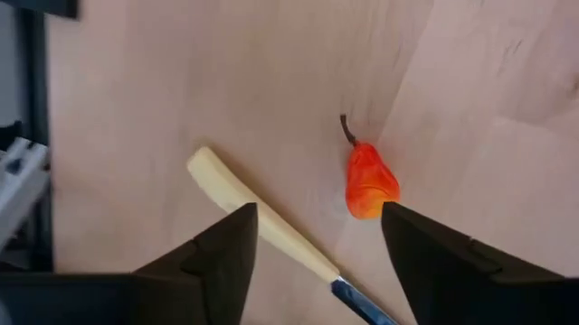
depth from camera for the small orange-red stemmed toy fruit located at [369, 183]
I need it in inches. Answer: Approx. 5.4 inches
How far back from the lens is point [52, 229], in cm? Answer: Approx. 20.5 centimeters
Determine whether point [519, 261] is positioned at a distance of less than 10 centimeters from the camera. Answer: Yes
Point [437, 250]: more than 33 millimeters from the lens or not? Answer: Yes
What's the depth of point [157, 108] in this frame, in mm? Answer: Approx. 162 millimeters
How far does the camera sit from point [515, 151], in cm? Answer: Approx. 14.2 centimeters
